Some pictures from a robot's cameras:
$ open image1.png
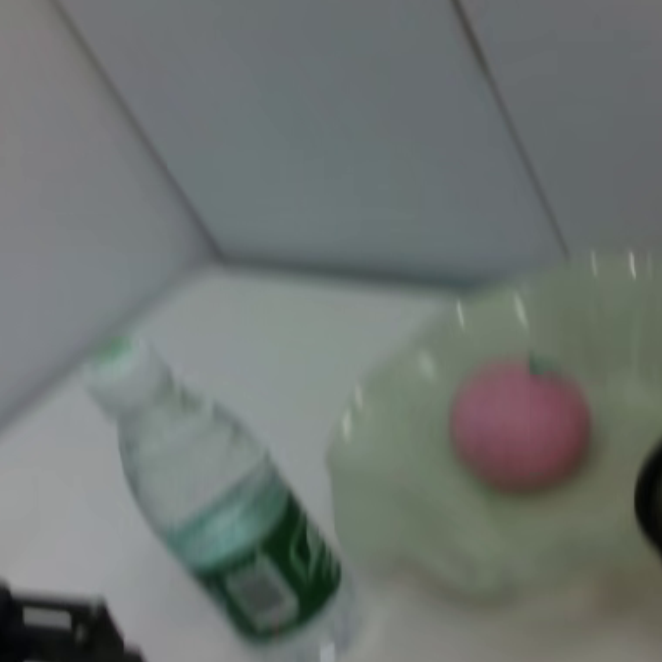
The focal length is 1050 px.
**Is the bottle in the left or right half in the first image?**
left

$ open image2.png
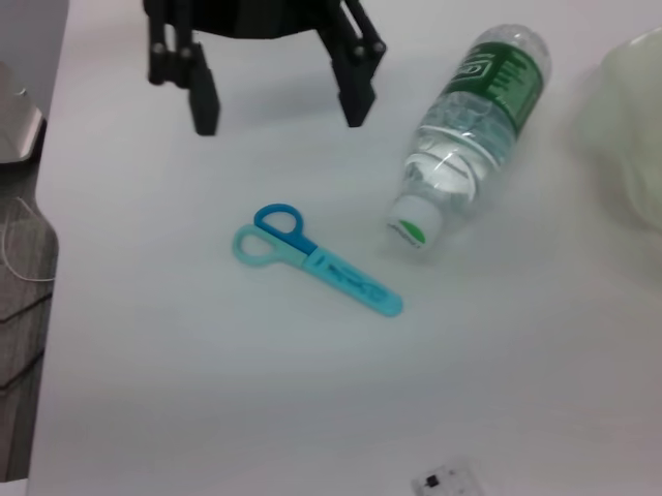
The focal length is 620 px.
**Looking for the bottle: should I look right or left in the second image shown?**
right

